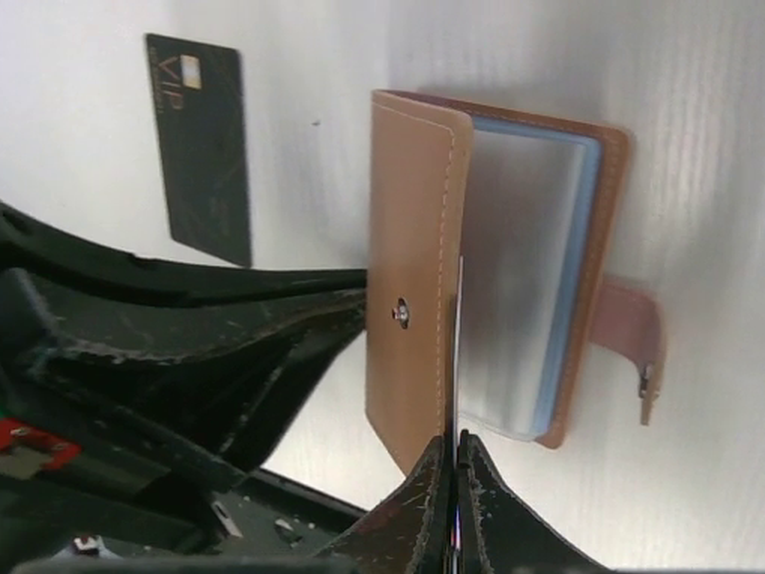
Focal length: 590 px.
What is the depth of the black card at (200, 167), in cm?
23.4
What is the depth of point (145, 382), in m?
0.15
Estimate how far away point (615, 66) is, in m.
0.15
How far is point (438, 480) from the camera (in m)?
0.11
